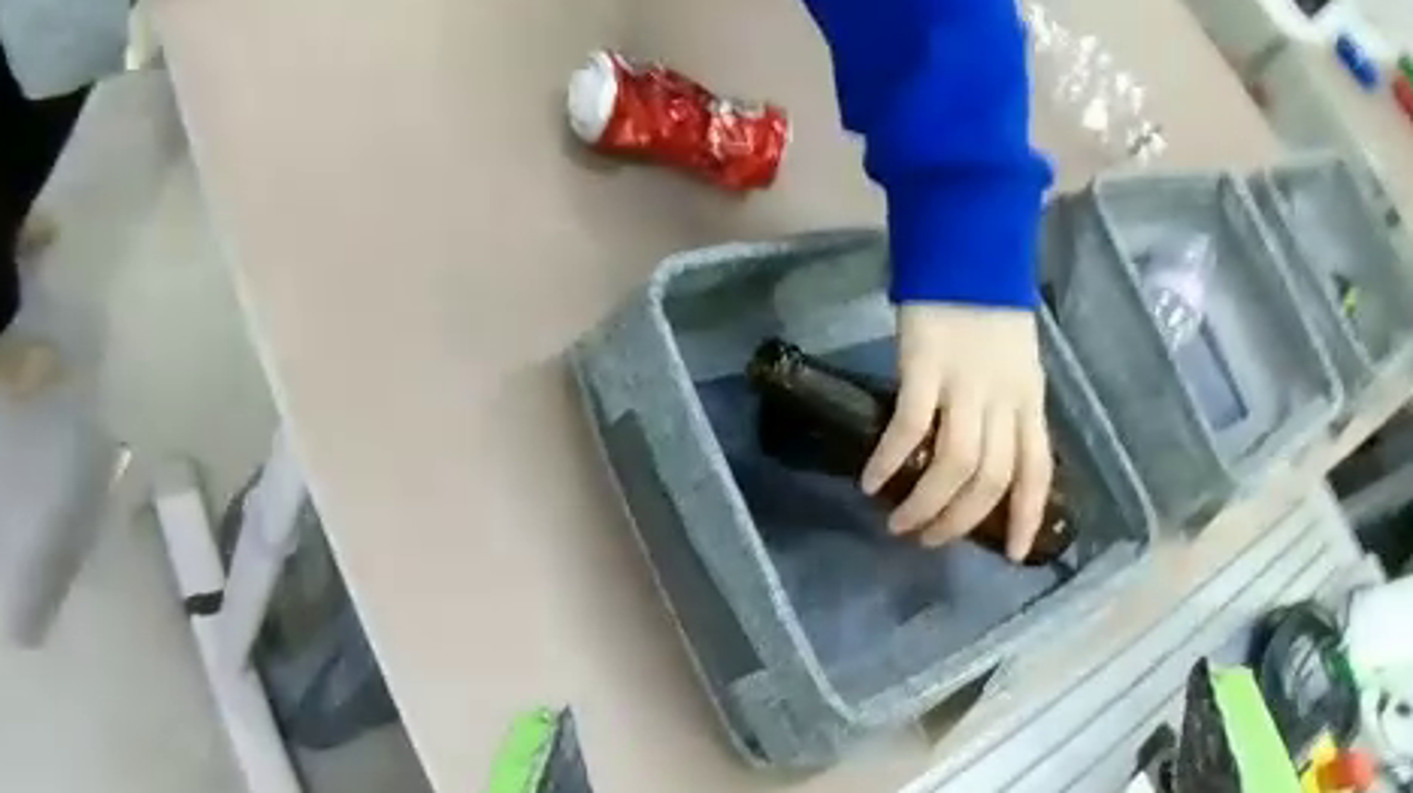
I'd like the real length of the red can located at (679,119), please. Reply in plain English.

Roughly 0.132m at its longest.

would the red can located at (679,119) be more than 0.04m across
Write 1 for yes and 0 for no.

1

